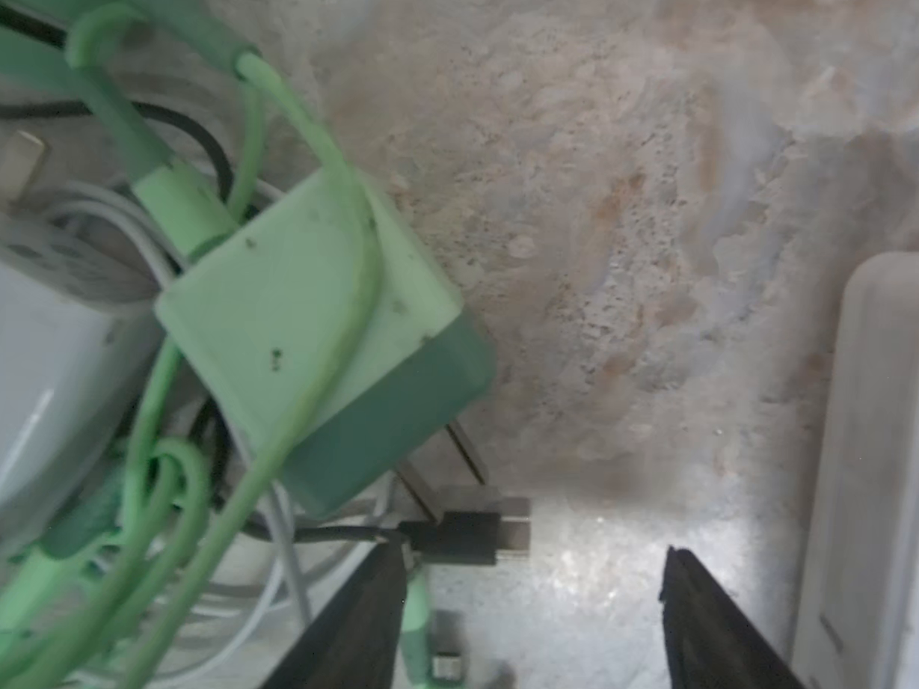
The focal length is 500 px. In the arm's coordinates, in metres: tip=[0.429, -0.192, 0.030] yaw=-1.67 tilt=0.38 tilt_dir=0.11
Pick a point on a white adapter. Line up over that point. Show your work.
White adapter: at (0, 333)
Going straight down, the gripper lands at: (535, 509)
Gap right in the picture ≈ -0.094 m
Gap up in the picture ≈ 0.043 m
Picture right, in the arm's axes = (cos(yaw), sin(yaw)) = (cos(-1.67), sin(-1.67)) = (-0.099, -0.995)
Picture up, in the arm's axes = (-sin(yaw), cos(yaw)) = (0.995, -0.099)
Move = gap right × picture right + gap up × picture up = -0.094 × (-0.099, -0.995) + 0.043 × (0.995, -0.099) = (0.052, 0.089) m
Goal = tip + move = (0.429, -0.192) + (0.052, 0.089) = (0.481, -0.103) m
Length of the move = √(0.052² + 0.089²) = 0.103 m
Lined up to begin with (within 0.02 m)? 0.103 ≥ 0.02, so no
